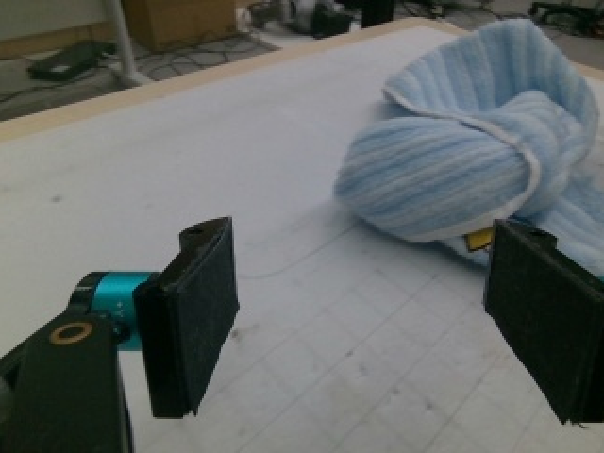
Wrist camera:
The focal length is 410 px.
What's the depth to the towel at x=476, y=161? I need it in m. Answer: around 0.204 m
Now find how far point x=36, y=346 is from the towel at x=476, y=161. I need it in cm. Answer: around 19.8 cm
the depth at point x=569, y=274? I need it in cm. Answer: around 7.2 cm
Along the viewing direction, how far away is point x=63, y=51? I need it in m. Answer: around 2.022 m
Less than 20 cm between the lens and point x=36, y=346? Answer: yes
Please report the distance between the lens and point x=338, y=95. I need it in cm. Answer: around 38.6 cm
